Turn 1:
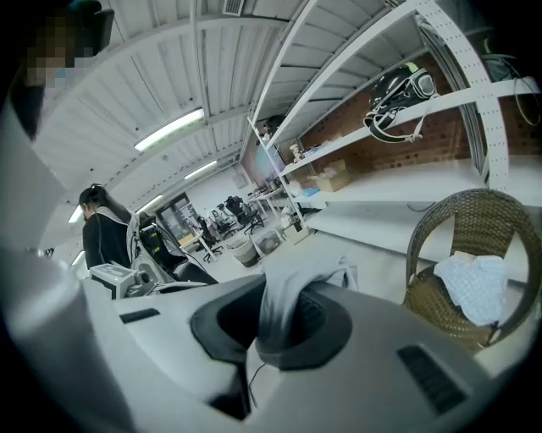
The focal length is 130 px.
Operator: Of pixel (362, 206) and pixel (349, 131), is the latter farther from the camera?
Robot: no
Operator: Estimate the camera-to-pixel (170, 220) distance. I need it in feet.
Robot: ~14.9 feet
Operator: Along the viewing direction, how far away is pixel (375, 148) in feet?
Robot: ~3.4 feet
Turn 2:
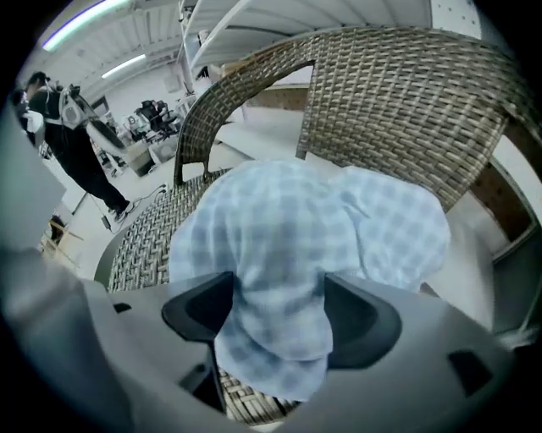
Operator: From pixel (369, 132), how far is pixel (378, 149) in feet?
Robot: ~0.1 feet
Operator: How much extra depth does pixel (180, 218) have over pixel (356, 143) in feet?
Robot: ~0.1 feet
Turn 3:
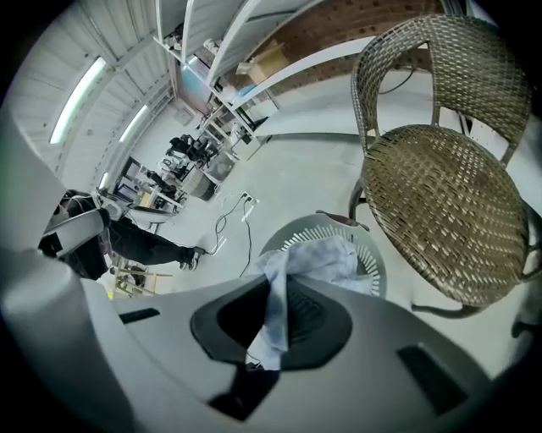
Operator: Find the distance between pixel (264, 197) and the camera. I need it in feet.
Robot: ~3.3 feet
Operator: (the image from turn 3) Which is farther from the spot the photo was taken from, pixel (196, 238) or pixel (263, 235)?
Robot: pixel (196, 238)
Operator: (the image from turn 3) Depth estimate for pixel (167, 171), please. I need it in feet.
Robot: ~10.2 feet
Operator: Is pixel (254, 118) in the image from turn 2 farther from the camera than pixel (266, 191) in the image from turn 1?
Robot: no
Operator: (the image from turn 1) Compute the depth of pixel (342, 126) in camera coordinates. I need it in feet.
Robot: ~3.9 feet
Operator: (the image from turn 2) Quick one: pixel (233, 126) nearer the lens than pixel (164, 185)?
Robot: no
